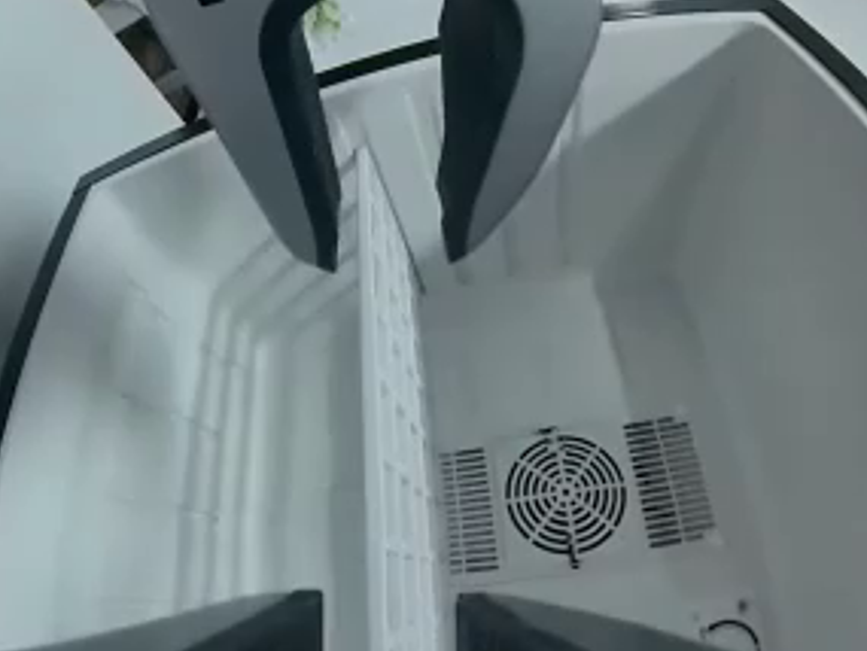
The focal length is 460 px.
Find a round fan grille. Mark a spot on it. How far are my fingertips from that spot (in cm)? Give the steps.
Where the fingertips would meet: pixel (346, 594), depth ≈ 10.7 cm
Round fan grille: pixel (564, 485), depth ≈ 31.1 cm
Ahead = object depth − fingertip depth = 31.1 − 10.7 = 20.4 cm
Right of the fingertips ≈ 14.2 cm
Down from the fingertips ≈ 2.4 cm
Straight-line distance = √(ahead² + right² + down²) = √(20.4² + 14.2² + 2.4²) = 25.0 cm
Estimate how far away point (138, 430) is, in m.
0.291
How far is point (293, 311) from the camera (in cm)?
40.6
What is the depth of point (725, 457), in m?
0.283
